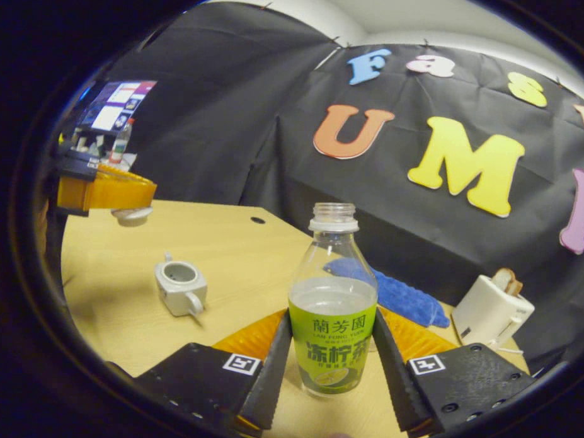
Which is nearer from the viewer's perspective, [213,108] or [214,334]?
[214,334]

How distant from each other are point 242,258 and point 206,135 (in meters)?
0.761

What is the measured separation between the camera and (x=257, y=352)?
8.2cm

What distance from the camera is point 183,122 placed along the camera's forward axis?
82.9cm

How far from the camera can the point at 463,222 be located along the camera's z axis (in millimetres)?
420

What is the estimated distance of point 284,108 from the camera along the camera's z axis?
101.5 cm

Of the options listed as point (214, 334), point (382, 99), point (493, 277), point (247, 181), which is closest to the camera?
point (214, 334)

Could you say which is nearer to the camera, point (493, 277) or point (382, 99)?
point (493, 277)

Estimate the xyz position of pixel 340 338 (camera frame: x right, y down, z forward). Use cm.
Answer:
(2.5, 8.3, 10.2)

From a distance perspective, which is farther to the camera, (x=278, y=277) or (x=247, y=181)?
(x=247, y=181)

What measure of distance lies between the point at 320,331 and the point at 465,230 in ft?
1.843

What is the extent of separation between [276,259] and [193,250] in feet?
0.688

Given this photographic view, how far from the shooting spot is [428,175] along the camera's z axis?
513 mm

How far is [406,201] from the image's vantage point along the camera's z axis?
54.9 centimetres

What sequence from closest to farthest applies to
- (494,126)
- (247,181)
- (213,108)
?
(494,126) < (213,108) < (247,181)

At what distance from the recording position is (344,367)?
0.348 ft

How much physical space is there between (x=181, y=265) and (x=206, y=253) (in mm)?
179

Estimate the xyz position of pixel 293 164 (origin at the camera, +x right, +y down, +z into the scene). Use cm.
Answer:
(0.1, -27.3, 87.3)

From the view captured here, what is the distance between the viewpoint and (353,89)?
0.779 meters

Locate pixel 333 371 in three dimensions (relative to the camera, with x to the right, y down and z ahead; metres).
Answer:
(0.022, 0.127, 0.106)

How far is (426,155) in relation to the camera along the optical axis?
1.713ft

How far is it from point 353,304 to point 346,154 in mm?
721

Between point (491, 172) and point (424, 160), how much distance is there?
236 mm
